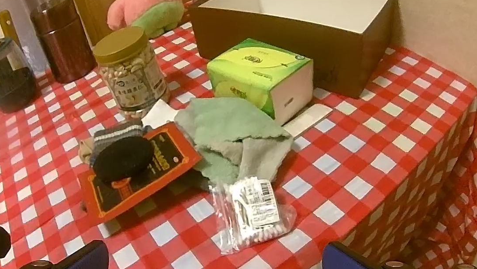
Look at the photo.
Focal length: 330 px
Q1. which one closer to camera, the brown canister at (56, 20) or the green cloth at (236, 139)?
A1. Pretty sure it's the green cloth.

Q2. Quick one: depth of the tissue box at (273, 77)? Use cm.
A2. Depth: 42.2 centimetres.

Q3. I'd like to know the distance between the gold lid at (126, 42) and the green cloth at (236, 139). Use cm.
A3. roughly 24.0 centimetres

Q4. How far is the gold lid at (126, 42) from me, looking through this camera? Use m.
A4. I'd say 0.480 metres.

